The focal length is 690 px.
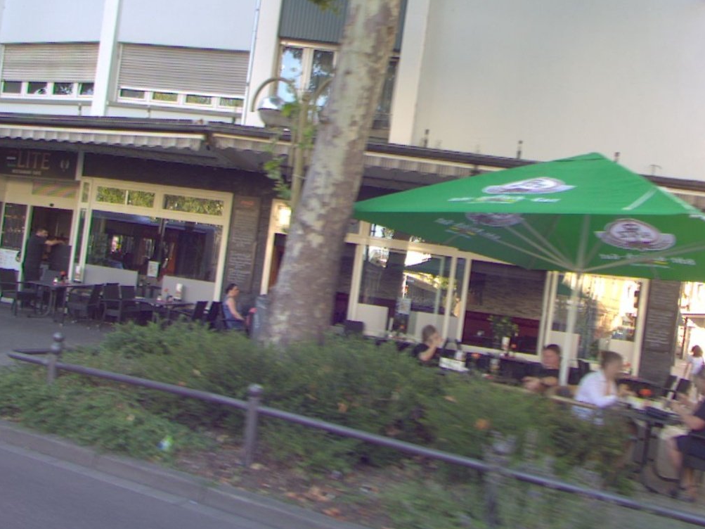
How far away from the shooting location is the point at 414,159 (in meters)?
10.8

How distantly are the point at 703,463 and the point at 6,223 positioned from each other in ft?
53.0

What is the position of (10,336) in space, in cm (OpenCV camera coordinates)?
(-566, 116, 1176)

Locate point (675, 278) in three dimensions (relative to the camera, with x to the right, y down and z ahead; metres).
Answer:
(4.18, 0.17, 8.77)

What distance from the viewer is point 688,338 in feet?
167

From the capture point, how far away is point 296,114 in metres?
7.43

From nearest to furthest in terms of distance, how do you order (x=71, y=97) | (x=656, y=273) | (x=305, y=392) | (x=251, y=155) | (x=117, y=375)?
(x=305, y=392) → (x=117, y=375) → (x=656, y=273) → (x=251, y=155) → (x=71, y=97)

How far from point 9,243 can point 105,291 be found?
4.95m

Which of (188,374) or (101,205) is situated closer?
(188,374)

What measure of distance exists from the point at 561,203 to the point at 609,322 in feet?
41.3

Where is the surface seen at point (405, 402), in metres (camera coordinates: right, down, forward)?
(0.44, 1.09, 5.64)

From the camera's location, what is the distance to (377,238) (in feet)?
45.7

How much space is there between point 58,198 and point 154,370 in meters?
11.8

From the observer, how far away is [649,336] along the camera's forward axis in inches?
519

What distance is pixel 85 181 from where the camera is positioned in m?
15.2

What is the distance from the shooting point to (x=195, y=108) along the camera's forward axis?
49.0 feet

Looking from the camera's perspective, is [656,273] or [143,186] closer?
[656,273]

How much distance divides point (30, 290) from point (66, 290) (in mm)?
1020

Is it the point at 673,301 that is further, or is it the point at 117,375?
the point at 673,301

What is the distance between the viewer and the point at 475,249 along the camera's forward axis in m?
9.48

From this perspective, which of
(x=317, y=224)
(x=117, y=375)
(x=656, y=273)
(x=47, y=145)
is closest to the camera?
(x=117, y=375)

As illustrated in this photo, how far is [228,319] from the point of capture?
1298 cm

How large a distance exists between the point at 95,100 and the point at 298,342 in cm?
1048
